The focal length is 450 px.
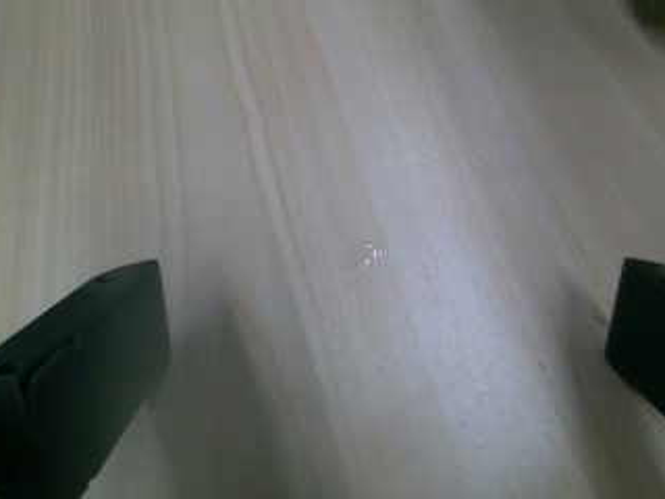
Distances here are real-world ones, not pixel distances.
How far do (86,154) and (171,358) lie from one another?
63 millimetres

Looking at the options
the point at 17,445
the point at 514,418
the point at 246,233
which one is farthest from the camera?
the point at 246,233

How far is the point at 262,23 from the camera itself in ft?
0.472

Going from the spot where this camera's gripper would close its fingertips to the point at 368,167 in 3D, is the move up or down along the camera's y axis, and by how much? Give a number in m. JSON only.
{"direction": "up", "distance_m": 0.028}

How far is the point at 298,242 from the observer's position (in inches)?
4.26

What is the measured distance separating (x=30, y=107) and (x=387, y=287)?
0.113 meters

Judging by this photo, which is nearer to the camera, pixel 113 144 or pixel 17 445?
pixel 17 445

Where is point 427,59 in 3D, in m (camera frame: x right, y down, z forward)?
(0.029, -0.058, 0.135)

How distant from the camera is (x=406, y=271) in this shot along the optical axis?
4.09 inches

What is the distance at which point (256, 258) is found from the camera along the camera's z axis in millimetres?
107

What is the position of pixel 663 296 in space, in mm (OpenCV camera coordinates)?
(51, 7, 68)

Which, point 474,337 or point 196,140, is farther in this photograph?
point 196,140

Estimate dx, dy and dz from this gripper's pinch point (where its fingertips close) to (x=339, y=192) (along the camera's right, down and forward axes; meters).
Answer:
(-0.010, -0.021, 0.002)

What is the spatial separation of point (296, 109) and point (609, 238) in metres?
0.088

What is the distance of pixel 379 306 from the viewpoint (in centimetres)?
10.0

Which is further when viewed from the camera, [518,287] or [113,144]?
[113,144]

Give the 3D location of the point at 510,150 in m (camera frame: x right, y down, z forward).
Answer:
(0.048, -0.026, 0.119)

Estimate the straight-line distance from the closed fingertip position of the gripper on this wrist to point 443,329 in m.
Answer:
0.022

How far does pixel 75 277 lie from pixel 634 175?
0.140 m

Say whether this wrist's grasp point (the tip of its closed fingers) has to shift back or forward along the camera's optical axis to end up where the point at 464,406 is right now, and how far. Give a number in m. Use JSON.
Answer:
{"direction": "back", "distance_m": 0.022}

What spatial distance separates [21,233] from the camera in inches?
4.38

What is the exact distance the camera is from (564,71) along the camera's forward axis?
0.132 m

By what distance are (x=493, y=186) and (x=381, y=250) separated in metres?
0.035

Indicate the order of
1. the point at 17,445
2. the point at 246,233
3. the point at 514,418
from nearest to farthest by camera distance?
the point at 17,445 → the point at 514,418 → the point at 246,233

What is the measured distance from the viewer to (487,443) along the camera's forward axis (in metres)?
0.087

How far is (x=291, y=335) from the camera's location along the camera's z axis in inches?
3.86

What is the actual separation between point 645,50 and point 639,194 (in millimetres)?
56
